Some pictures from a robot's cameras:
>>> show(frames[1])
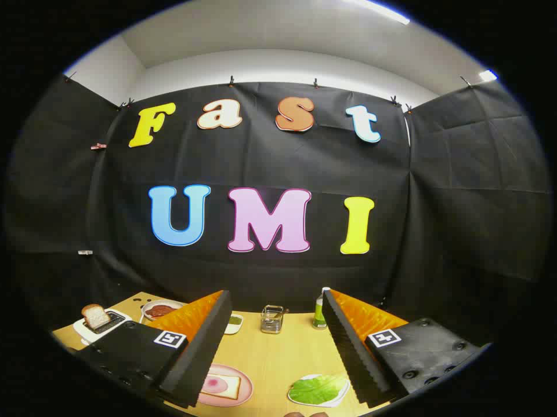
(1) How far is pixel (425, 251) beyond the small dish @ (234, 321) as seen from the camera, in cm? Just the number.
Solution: 13.7
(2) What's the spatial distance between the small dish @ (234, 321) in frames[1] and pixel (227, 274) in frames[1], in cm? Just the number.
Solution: 25.3
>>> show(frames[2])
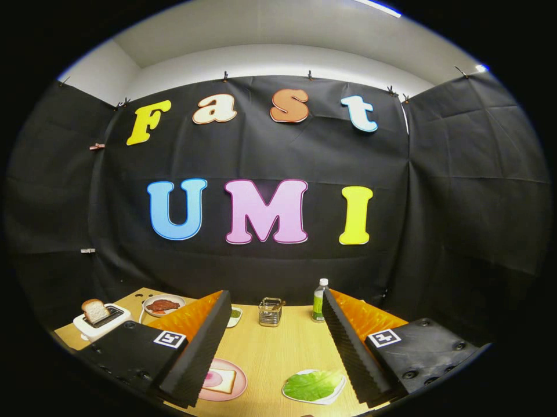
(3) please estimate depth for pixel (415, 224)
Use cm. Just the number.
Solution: 79.6
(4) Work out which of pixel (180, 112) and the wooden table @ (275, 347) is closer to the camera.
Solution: wooden table @ (275, 347)
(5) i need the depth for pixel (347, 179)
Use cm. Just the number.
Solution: 84.4
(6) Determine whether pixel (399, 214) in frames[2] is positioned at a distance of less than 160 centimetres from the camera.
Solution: yes
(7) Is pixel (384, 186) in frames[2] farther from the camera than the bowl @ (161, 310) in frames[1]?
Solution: yes
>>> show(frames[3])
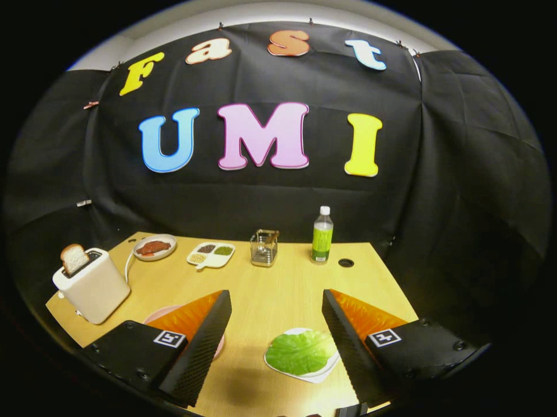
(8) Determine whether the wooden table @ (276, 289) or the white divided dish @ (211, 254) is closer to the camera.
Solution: wooden table
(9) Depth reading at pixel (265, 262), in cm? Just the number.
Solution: 58.0
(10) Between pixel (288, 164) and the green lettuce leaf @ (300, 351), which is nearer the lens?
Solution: green lettuce leaf @ (300, 351)
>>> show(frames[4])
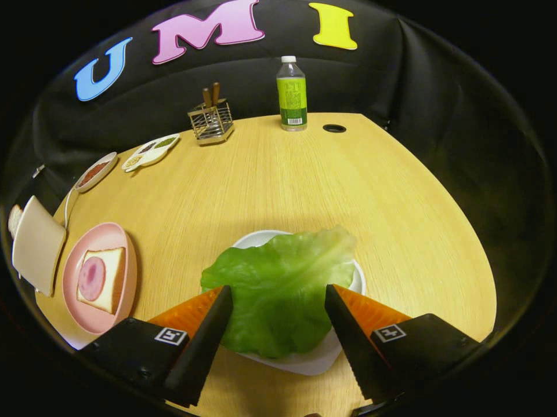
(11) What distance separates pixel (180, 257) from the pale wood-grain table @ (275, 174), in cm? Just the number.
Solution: 19.9
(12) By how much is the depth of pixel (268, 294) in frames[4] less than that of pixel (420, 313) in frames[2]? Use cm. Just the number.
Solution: 48.0
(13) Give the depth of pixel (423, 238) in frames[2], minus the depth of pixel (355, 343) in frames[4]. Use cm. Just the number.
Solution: 68.6
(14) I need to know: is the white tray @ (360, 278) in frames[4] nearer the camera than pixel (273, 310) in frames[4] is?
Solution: no
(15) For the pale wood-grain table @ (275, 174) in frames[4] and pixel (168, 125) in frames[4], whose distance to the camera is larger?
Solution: pixel (168, 125) in frames[4]
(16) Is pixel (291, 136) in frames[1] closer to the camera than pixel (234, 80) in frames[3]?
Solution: no
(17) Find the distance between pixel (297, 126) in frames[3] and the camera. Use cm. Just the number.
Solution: 68.2
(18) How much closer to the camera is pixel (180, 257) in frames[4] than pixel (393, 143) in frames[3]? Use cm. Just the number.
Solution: 49.5
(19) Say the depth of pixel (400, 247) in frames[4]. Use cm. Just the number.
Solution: 18.4
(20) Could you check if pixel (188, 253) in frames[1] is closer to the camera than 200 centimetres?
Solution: yes
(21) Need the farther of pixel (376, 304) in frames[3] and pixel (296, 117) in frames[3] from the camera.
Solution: pixel (296, 117) in frames[3]
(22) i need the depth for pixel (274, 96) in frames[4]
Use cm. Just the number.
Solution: 51.7
